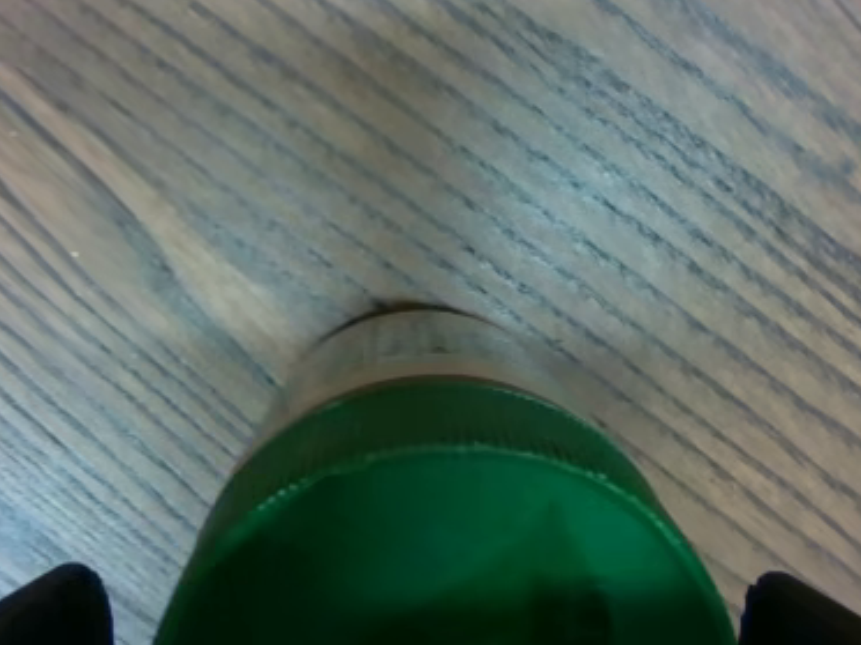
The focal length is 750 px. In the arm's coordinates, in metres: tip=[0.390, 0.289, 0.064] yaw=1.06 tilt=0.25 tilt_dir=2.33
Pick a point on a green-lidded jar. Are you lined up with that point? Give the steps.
Green-lidded jar: at (445, 592)
Going straight down, the gripper lands at: (429, 607)
Gap right in the picture ≈ 0.001 m
Gap up in the picture ≈ 0.011 m
Picture right, in the arm's axes = (cos(yaw), sin(yaw)) = (cos(1.06), sin(1.06)) = (0.489, 0.872)
Picture up, in the arm's axes = (-sin(yaw), cos(yaw)) = (-0.872, 0.489)
Move = gap right × picture right + gap up × picture up = 0.001 × (0.489, 0.872) + 0.011 × (-0.872, 0.489) = (-0.009, 0.006) m
Target = tip + move = (0.390, 0.289) + (-0.009, 0.006) = (0.381, 0.295) m
Distance to move = √((-0.009)² + 0.006²) = 0.011 m
Lined up (within 0.02 m)? 0.011 < 0.02, so yes
